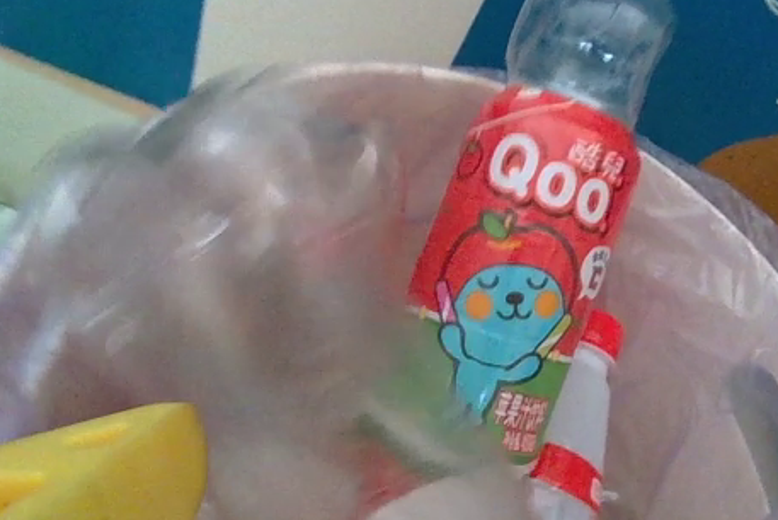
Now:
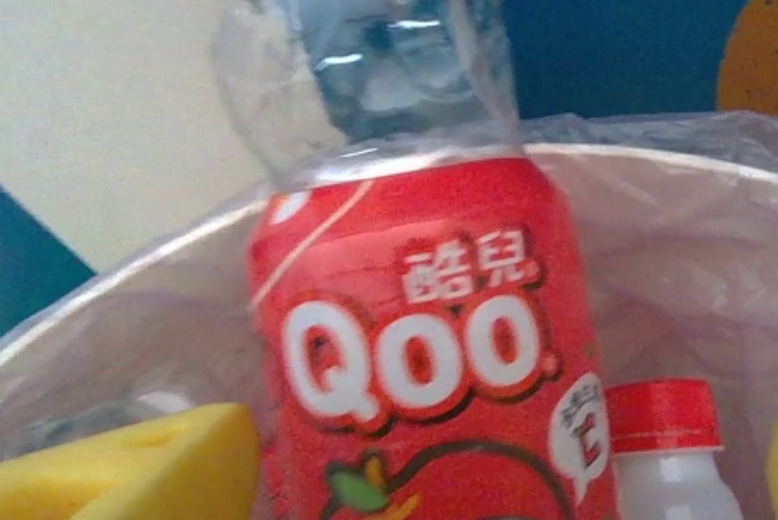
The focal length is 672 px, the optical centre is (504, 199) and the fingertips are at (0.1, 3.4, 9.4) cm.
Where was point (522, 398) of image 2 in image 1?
[587, 230]
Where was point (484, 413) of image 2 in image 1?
[569, 225]
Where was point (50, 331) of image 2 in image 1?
[359, 71]
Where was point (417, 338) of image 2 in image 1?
[561, 174]
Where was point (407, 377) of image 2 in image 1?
[548, 188]
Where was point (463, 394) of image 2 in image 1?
[566, 211]
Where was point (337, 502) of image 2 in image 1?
[480, 227]
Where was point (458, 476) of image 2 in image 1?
[543, 244]
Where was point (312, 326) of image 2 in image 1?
[517, 145]
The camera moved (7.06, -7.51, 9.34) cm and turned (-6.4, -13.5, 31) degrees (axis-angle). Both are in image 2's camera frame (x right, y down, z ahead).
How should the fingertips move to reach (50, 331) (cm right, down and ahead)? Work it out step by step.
In image 1: (359, 71)
Lens distortion: small
With the camera's turn undone = (359, 71) rotated by (6.4, 13.5, -31) degrees = (447, 52)
Parallax in x = 447 - 50 = 397 px
Pixels from centre = 447 - 504 = -57 px
Depth = (focal length * move right - pixels from centre * move ahead) / parallax = (672 * 7.06 - (-57) * 9.34) / 397 = (4744.32 - (-532.38)) / 397 = 5276.7 / 397 = 13.3 cm
Right of the camera = (x - centre x) * depth / focal length = (50 - 504) * 13.3 / 672 = -9.0 cm
Down from the camera = (y - centre y) * depth / focal length = (331 - 199) * 13.3 / 672 = 2.6 cm
Offset = (right, down, depth) - fingertips = (-9.0, 2.6, 13.3) - (0.1, 3.4, 9.4) = (-9.1, -0.8, 3.9) cm
Would the fingertips close on that exact spot? no
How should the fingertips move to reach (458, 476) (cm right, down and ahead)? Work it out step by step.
In image 1: (543, 244)
Lens distortion: small
With the camera's turn undone = (543, 244) rotated by (6.4, 13.5, -31) degrees = (698, 101)
Parallax in y = 101 - 476 = -375 px
Pixels from centre = 101 - 199 = -98 px
Depth = (focal length * move down - pixels from centre * move ahead) / parallax = (672 * (-7.51) - (-98) * 9.34) / (-375) = (-5046.72 - (-915.32)) / (-375) = -4131.4 / (-375) = 11.0 cm
Right of the camera = (x - centre x) * depth / focal length = (458 - 504) * 11.0 / 672 = -0.8 cm
Down from the camera = (y - centre y) * depth / focal length = (476 - 199) * 11.0 / 672 = 4.5 cm
Offset = (right, down, depth) - fingertips = (-0.8, 4.5, 11.0) - (0.1, 3.4, 9.4) = (-0.9, 1.1, 1.6) cm
Would the fingertips close on that exact spot? maybe
